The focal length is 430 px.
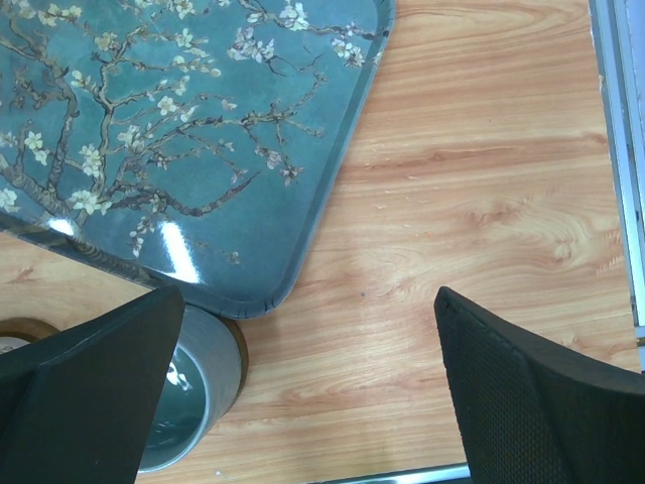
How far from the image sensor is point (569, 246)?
14.37 inches

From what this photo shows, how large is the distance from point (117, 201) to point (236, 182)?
9.9 cm

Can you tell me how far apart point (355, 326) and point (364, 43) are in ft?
0.77

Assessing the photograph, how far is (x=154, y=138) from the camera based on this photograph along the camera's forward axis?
35.3 cm

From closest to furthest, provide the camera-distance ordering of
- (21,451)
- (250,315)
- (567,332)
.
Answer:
(21,451)
(250,315)
(567,332)

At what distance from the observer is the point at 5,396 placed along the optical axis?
6.5 centimetres

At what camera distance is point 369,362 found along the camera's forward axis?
0.36 metres

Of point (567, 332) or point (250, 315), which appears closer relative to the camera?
point (250, 315)

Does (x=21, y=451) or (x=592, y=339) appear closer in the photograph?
(x=21, y=451)

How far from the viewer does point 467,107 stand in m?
0.36

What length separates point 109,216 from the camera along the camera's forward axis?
354 mm

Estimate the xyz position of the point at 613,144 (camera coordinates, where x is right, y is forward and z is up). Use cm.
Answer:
(25.2, 37.3, 8.4)

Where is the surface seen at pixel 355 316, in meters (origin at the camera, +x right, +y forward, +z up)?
(0.027, 0.362, -0.062)

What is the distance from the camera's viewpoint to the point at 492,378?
103 millimetres

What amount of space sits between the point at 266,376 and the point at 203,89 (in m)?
0.24

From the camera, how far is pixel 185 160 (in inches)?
13.93

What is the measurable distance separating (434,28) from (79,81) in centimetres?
29.9

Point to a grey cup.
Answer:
(190,383)
